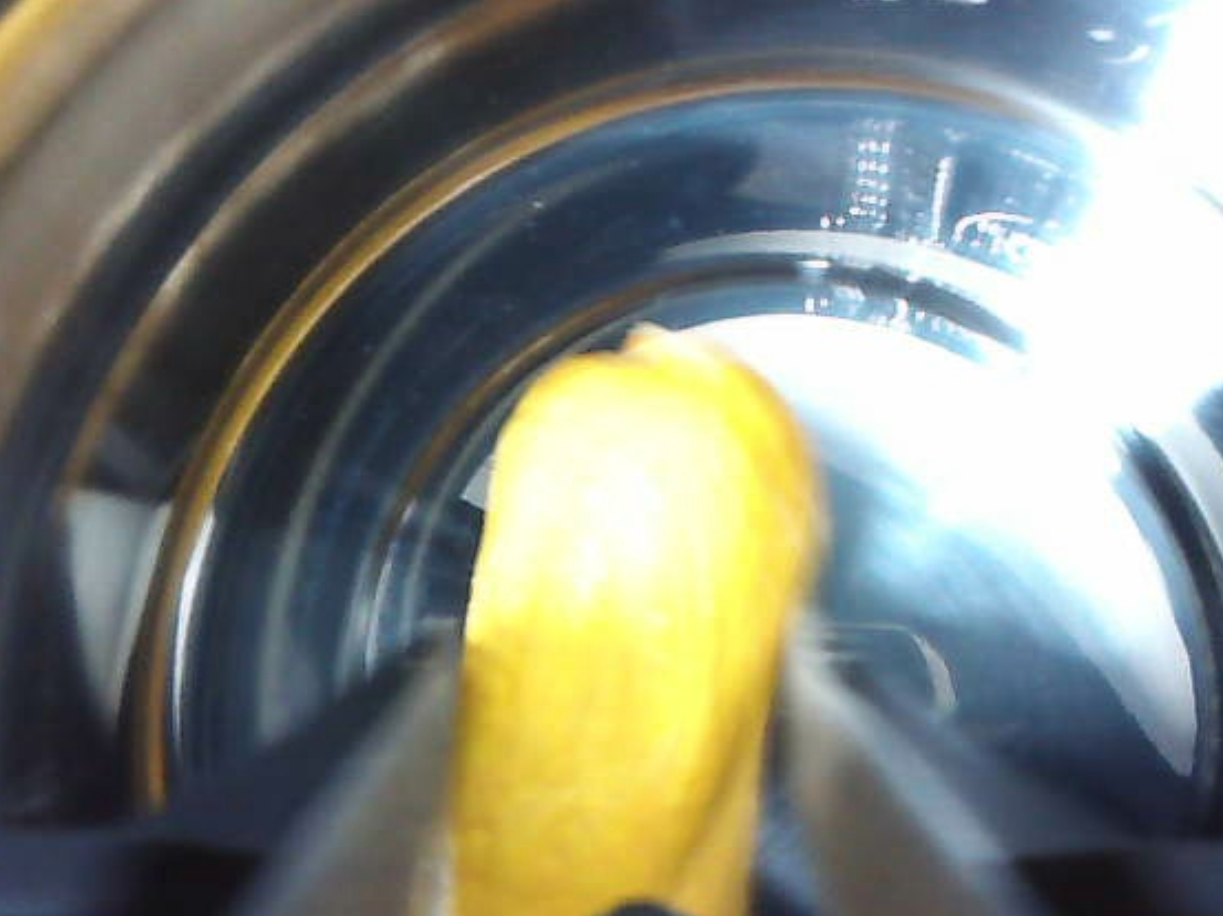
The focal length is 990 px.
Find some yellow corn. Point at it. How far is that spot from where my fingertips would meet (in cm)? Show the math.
Where the fingertips would meet: pixel (624, 647), depth ≈ 13.4 cm
Yellow corn: pixel (631, 503), depth ≈ 11.9 cm
Forward = object depth − fingertip depth = 11.9 − 13.4 = -1.5 cm
Right of the fingertips ≈ 0.1 cm
Down from the fingertips ≈ -2.0 cm
Total distance = √(forward² + right² + down²) = √((-1.5)² + 0.1² + (-2.0)²) = 2.5 cm
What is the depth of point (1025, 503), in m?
0.171
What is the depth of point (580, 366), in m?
0.132
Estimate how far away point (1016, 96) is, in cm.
14.4
